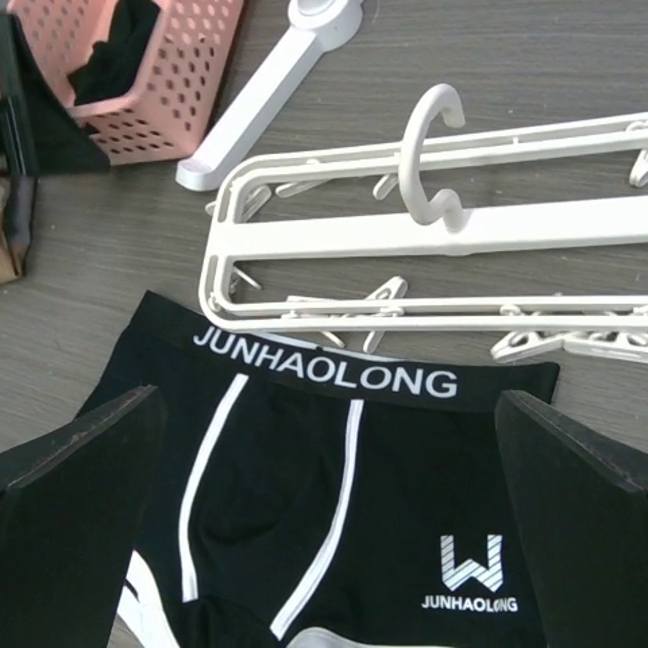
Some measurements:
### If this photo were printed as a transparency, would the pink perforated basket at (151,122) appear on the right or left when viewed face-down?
right

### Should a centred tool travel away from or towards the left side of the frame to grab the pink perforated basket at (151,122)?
towards

